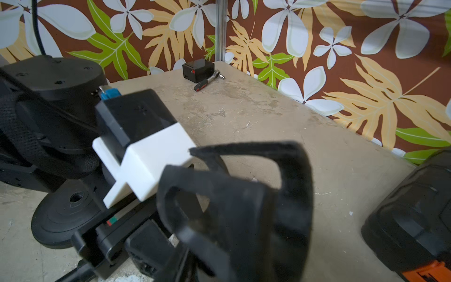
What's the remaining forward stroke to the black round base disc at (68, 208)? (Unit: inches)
Roughly 3.9 in
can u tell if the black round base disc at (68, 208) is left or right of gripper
Left
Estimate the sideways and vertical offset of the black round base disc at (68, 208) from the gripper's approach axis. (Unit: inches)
Left by 8.9 in / down by 3.7 in
